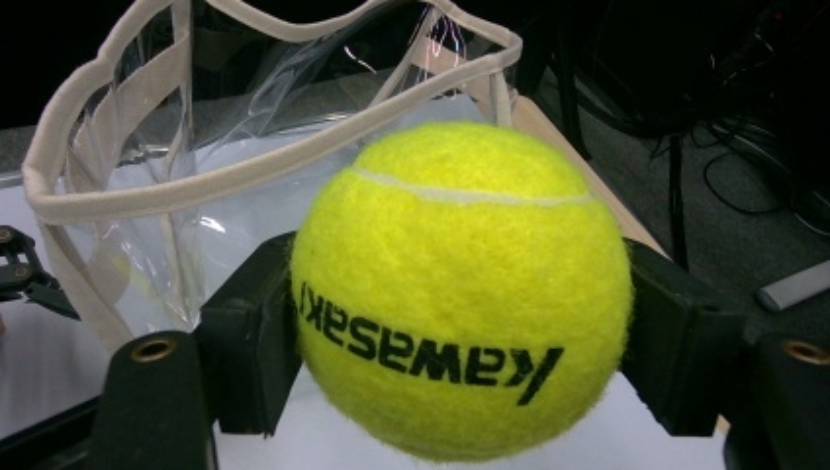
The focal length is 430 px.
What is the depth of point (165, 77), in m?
0.253
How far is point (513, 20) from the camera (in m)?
1.416
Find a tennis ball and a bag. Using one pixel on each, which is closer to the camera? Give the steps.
Tennis ball: pixel (462, 275), depth ≈ 6.2 cm
Bag: pixel (184, 188), depth ≈ 13.5 cm
Compare the depths: 6.2 < 13.5
Answer: tennis ball
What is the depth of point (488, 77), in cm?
25.0
